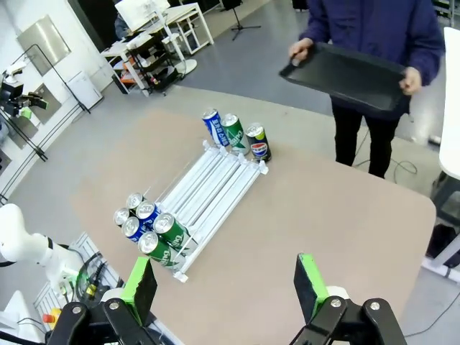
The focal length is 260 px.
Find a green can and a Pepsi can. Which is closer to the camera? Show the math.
Green can: pixel (167, 226), depth ~ 54.9 cm
Pepsi can: pixel (256, 136), depth ~ 66.9 cm
Comparison: 54.9 < 66.9
Closer to the camera: green can
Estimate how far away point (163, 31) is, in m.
2.912
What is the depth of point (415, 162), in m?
1.500
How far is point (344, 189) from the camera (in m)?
0.618
